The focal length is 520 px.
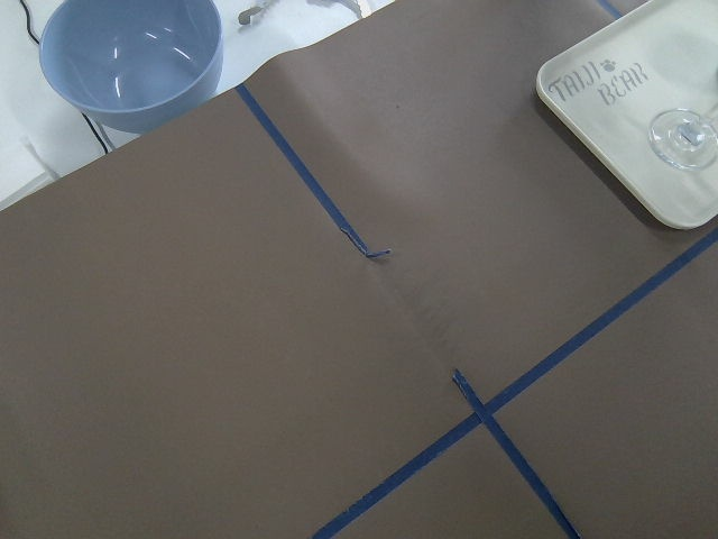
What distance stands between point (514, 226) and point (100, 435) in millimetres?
401

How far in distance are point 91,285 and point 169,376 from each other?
11.3cm

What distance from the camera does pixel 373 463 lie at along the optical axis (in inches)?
16.41

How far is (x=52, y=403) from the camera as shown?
42.9 cm

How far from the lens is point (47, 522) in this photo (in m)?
0.40

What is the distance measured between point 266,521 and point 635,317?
1.163 ft

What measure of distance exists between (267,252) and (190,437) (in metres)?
0.17

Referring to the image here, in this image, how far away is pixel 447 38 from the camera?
563mm

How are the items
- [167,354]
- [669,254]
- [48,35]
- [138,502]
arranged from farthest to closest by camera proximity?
[48,35], [669,254], [167,354], [138,502]

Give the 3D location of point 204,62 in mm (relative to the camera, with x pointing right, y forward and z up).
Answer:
(-181, 609, 245)

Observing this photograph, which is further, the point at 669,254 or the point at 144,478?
the point at 669,254

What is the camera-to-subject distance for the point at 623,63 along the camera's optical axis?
0.55m

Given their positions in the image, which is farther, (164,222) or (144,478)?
(164,222)

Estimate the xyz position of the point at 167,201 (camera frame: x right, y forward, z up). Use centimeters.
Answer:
(-18.1, 49.4, 6.7)

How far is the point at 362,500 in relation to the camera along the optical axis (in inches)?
16.04

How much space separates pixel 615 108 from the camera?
1.752 feet

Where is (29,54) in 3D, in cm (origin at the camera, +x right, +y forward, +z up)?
(-41.9, 65.9, 27.7)

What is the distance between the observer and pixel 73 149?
613 mm

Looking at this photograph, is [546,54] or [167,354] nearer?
[167,354]

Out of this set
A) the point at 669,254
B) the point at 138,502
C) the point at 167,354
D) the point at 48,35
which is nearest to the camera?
the point at 138,502

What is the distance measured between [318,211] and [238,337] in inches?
5.40

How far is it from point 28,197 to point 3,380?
17.3 centimetres

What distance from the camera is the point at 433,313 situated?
18.07 inches
